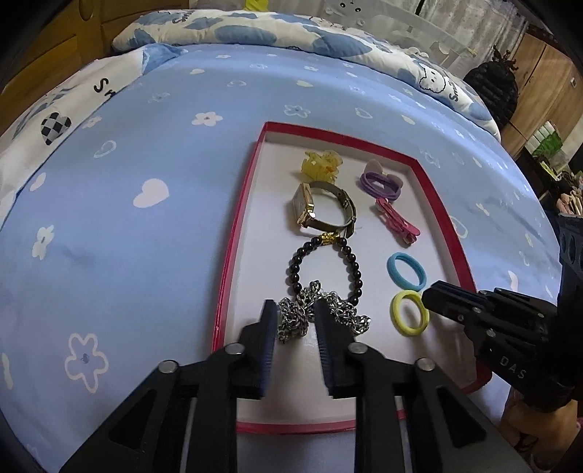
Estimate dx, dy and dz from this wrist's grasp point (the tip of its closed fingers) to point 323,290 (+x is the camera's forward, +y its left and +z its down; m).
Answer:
(0.036, -0.023, -0.005)

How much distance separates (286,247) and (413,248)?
13.1 cm

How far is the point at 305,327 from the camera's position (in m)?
0.15

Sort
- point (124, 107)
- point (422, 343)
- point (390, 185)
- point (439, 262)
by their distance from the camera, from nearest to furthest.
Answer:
point (422, 343) < point (439, 262) < point (390, 185) < point (124, 107)

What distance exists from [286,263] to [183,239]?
8.5 cm

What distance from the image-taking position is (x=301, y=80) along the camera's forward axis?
1.277ft

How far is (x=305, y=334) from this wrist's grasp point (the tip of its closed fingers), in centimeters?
2.9

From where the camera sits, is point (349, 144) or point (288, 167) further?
point (349, 144)

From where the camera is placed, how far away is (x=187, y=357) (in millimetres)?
125

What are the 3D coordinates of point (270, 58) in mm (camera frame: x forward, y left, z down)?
(460, 61, -535)

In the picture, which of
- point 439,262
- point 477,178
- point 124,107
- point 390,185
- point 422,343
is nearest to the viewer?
point 422,343

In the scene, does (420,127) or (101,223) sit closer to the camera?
(101,223)

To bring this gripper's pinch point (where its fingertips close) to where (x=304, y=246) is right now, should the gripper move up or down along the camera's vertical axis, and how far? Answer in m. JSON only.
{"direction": "up", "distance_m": 0.038}

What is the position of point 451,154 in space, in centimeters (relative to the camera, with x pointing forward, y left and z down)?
(38.1, -35.3, -21.2)

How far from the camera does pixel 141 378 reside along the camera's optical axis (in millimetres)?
108

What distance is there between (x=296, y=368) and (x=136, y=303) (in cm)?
12.2

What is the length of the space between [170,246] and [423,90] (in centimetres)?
109.4

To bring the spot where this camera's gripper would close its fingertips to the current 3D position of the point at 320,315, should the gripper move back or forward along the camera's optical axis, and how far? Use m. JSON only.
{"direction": "back", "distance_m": 0.026}

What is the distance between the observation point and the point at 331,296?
0.530 ft

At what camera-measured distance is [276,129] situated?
247 millimetres

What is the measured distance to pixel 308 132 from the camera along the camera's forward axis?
0.25m

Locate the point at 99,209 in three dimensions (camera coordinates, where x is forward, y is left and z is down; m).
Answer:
(0.164, 0.195, -0.041)

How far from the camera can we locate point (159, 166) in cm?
20.6

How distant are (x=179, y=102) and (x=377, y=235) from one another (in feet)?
1.18

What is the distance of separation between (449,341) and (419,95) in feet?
2.97

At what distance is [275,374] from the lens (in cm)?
13.0
